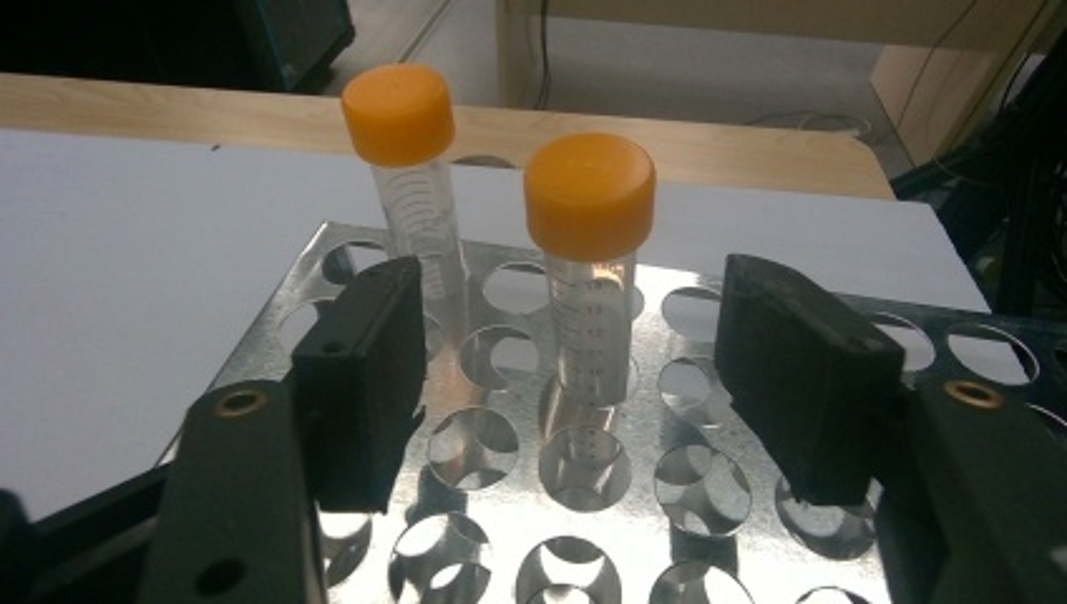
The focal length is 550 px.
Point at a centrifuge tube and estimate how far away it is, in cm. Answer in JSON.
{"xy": [590, 169], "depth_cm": 8.5}
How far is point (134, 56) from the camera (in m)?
1.155
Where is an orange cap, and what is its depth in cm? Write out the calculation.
Location: (393, 99)
Opposite edges: (348, 124), (449, 107)
Span in pixels = √((449 − 348)² + (124 − 107)²) = 102 px
Real span ≈ 2.0 cm
Distance from the camera = focal length × real span ÷ span in pixels = 550 × 2.0 ÷ 102 = 10.8 cm
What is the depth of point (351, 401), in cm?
7.2
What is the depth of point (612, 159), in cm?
8.6
